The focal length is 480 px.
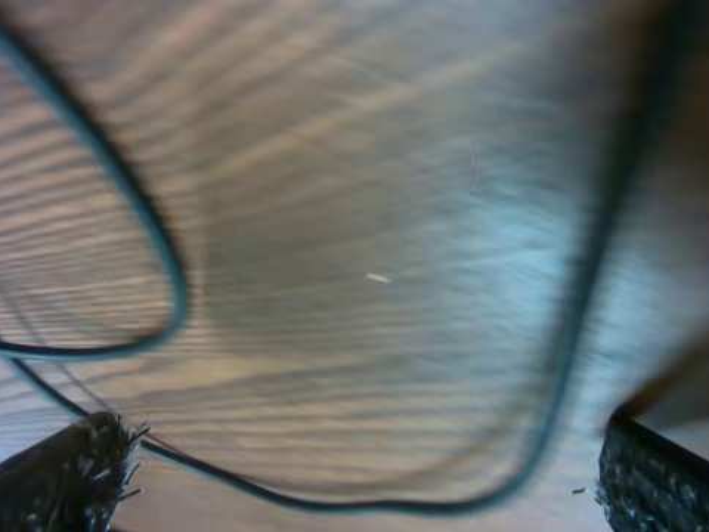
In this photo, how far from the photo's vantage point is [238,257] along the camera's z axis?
0.338 ft

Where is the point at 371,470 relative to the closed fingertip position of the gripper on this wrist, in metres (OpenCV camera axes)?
(0.002, 0.029, 0.053)

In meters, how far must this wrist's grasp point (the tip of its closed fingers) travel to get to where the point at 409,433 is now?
0.03

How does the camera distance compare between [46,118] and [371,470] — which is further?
[371,470]

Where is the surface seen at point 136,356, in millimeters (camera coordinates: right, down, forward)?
(-69, 29, 153)

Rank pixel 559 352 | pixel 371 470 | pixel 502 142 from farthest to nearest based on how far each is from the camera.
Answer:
pixel 371 470, pixel 559 352, pixel 502 142

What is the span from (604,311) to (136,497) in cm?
28.5

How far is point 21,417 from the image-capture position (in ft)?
0.82

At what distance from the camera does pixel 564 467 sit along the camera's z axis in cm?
11.2

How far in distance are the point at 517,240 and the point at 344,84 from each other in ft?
0.12

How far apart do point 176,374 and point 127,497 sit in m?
0.18

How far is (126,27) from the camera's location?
0.08 meters

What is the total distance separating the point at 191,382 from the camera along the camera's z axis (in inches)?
5.97

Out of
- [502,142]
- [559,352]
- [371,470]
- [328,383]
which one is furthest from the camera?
[371,470]

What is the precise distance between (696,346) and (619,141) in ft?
0.13

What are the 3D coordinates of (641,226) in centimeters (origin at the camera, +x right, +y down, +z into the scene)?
(4.1, -0.6, 6.6)

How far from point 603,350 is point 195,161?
0.268ft

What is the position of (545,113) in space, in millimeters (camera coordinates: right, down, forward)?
(25, -20, 61)

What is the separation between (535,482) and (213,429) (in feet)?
0.36

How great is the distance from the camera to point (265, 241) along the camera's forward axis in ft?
0.32

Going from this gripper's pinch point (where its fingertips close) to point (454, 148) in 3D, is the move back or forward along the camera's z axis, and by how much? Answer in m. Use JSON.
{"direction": "back", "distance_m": 0.026}

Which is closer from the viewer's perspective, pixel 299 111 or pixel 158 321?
pixel 299 111

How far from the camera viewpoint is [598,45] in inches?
2.14

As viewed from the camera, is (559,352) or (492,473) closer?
(559,352)

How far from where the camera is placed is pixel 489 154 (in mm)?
68

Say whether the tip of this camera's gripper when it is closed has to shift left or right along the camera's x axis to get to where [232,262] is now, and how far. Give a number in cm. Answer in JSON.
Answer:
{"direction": "left", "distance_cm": 2.9}

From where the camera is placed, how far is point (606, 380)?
88mm
